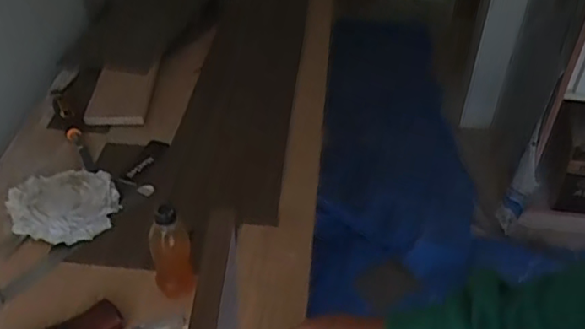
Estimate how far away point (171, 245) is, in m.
0.844
